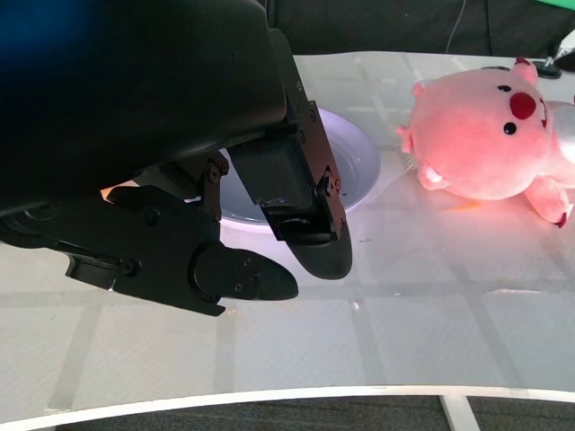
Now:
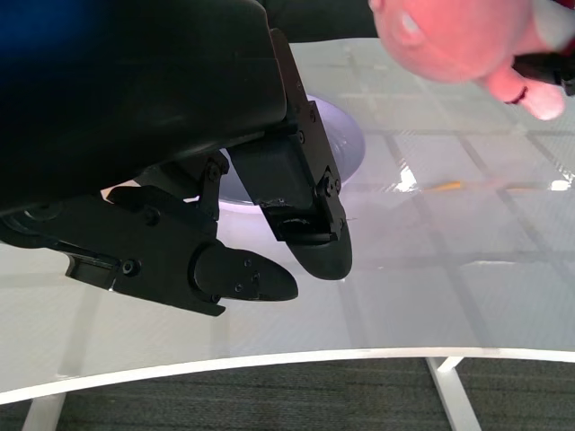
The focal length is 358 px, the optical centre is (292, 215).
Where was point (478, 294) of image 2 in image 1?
[502, 326]
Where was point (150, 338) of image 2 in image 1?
[148, 369]
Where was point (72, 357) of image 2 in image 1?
[63, 389]
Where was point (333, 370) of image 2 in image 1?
hidden
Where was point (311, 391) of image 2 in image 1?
[314, 410]
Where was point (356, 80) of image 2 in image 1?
[368, 94]
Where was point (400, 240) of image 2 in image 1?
[416, 264]
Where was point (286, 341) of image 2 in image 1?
[295, 375]
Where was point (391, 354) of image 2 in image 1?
[408, 392]
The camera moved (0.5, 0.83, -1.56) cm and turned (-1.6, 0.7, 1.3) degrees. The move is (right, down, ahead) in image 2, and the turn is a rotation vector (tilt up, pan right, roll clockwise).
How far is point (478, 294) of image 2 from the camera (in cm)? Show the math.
Same point in image 1: (502, 326)
Lens distortion: small
Without the rotation = (502, 326) rotated by (1.6, -0.7, -1.3) degrees = (497, 310)
Shift in x = 497 - 478 = 19 px
Pixels from centre = 497 - 292 = 205 px
Depth = (focal length * move right - pixels from centre * move ahead) / shift = (358 * 0.5 - 205 * (-1.56)) / 19 = (179 - (-319.8)) / 19 = 498.8 / 19 = 26.3 cm
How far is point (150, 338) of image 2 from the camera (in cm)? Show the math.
Same point in image 1: (148, 369)
Lens distortion: small
Without the rotation = (148, 369) rotated by (1.6, -0.7, -1.3) degrees = (148, 361)
Shift in y = 361 - 338 = 23 px
Pixels from centre = 361 - 215 = 146 px
Depth = (focal length * move down - pixels from centre * move ahead) / shift = (358 * 0.83 - 146 * (-1.56)) / 23 = (297.14 - (-227.76)) / 23 = 524.9 / 23 = 22.8 cm
